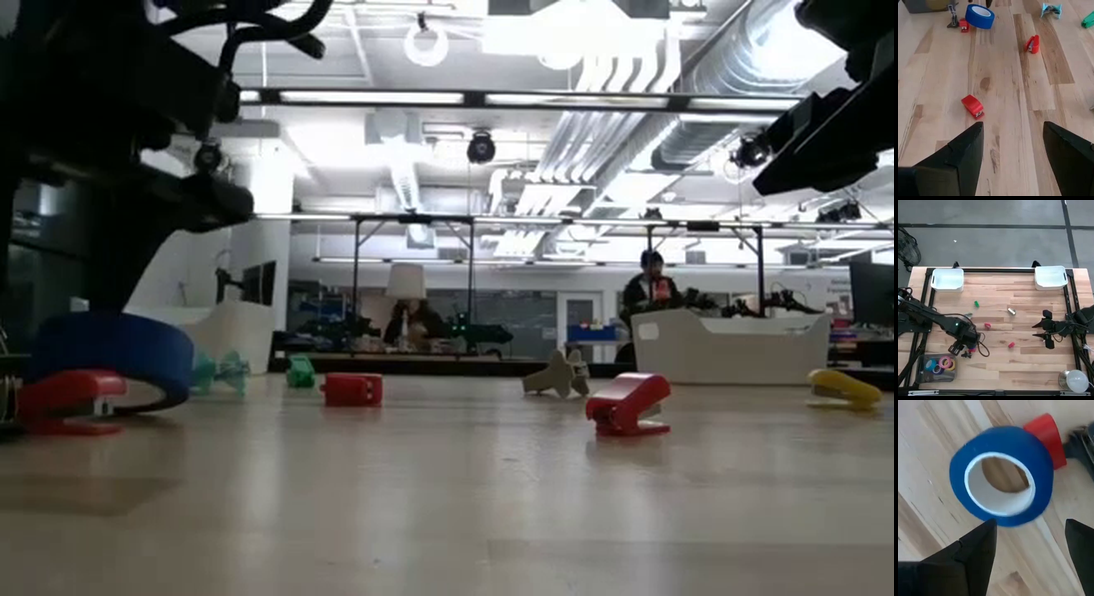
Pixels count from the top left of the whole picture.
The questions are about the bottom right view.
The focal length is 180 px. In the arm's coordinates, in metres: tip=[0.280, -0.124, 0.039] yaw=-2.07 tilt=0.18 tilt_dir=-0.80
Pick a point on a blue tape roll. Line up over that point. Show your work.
Blue tape roll: pixel (1000, 477)
Going straight down, the gripper lands at: (1031, 525)
Error right in the image ≈ -0.021 m
Error up in the image ≈ 0.032 m
Image right, in the arm's axes = (cos(yaw), sin(yaw)) = (cos(-2.07), sin(-2.07)) = (-0.479, -0.878)
Image up, in the arm's axes = (-sin(yaw), cos(yaw)) = (0.878, -0.479)
Move = error right * image right + error up * image up = -0.021 * (-0.479, -0.878) + 0.032 * (0.878, -0.479) = (0.038, 0.003) m
Goal = tip + move = (0.280, -0.124) + (0.038, 0.003) = (0.318, -0.121) m
Distance to move = sqrt(0.038^2 + 0.003^2) = 0.038 m
Lined up before moving (within 0.02 m)? 0.038 >= 0.02, so no
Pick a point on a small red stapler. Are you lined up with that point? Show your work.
Small red stapler: pixel (1048, 438)
Going straight down, the gripper lands at: (1031, 525)
Error right in the image ≈ 0.012 m
Error up in the image ≈ 0.058 m
Image right, in the arm's axes = (cos(yaw), sin(yaw)) = (cos(-2.07), sin(-2.07)) = (-0.479, -0.878)
Image up, in the arm's axes = (-sin(yaw), cos(yaw)) = (0.878, -0.479)
Move = error right * image right + error up * image up = 0.012 * (-0.479, -0.878) + 0.058 * (0.878, -0.479) = (0.045, -0.038) m
Goal = tip + move = (0.280, -0.124) + (0.045, -0.038) = (0.325, -0.162) m
Distance to move = sqrt(0.045^2 + (-0.038)^2) = 0.059 m
Lined up (within 0.02 m)? 0.059 >= 0.02, so no
